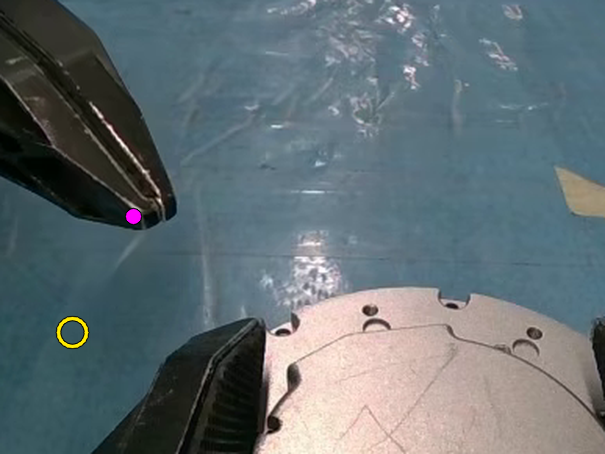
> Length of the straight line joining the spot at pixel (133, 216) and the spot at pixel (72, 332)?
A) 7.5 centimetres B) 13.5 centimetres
A)
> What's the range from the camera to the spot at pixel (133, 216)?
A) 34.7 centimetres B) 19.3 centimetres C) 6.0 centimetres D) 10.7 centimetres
D)
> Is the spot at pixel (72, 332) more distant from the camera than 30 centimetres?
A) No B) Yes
A)
